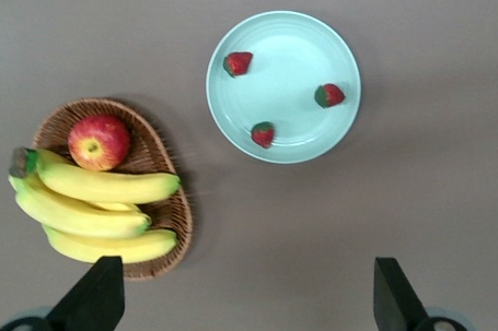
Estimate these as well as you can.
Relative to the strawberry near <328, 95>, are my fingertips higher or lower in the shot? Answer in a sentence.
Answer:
The fingertips are lower in the shot.
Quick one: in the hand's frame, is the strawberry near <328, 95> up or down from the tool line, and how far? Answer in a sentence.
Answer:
In the end effector frame, the vertical misalignment between the approach axis and the strawberry near <328, 95> is 0.044 metres up.
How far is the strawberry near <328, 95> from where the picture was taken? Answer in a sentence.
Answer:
The camera sees the strawberry near <328, 95> at a depth of 0.521 metres.
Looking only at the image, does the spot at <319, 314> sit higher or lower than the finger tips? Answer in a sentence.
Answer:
In the image, the spot at <319, 314> appears lower than the finger tips.
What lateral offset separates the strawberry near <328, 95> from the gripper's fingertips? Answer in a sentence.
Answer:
Lining my fingers up with the strawberry near <328, 95> takes a sideways move of 0.073 metres right.
